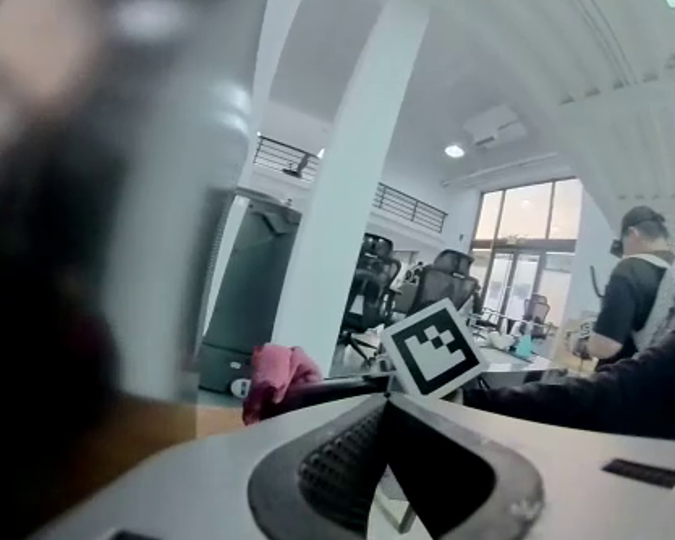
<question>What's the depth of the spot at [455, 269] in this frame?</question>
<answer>about 1.64 m</answer>
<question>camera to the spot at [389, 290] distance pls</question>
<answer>about 2.13 m</answer>
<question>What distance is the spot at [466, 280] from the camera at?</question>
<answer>about 1.66 m</answer>
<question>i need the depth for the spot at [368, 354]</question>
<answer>about 2.23 m</answer>
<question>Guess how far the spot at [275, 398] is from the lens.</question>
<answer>about 0.18 m</answer>
